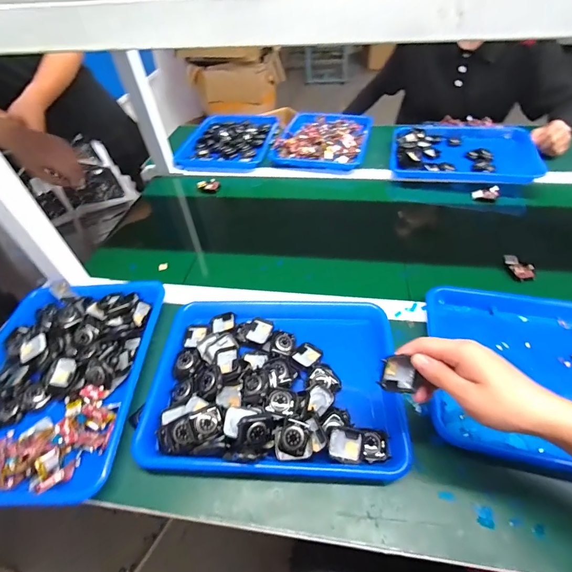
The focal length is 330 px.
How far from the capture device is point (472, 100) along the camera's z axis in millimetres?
975

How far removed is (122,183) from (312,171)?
514 millimetres

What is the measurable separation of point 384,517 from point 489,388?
195 mm

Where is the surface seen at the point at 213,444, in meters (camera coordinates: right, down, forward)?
(-0.084, 0.184, 0.385)

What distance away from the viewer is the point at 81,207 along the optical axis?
0.84 metres

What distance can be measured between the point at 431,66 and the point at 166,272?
3.143ft

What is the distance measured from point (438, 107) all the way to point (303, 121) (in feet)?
1.37

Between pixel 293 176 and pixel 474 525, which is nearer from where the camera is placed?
pixel 474 525

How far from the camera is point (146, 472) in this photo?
15.95 inches

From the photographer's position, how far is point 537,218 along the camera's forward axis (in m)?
1.47

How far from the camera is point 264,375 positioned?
1.417 feet

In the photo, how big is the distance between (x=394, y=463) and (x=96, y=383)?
40.4 cm

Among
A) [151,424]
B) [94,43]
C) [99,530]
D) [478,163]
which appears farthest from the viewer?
[99,530]

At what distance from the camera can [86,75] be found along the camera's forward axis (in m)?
1.03

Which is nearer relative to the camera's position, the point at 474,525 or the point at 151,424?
the point at 474,525

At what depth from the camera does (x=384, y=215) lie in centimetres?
126.7

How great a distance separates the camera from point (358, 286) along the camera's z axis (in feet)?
2.01

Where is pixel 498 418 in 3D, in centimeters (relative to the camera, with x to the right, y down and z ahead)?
(18.2, 11.3, 28.4)

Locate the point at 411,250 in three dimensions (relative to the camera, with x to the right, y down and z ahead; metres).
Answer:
(0.487, -0.139, 1.285)

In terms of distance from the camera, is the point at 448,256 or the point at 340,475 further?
the point at 448,256

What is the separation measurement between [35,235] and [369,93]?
1.09m

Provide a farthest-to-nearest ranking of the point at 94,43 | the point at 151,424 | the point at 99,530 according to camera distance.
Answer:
the point at 99,530 → the point at 151,424 → the point at 94,43

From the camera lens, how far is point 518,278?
57.5 centimetres
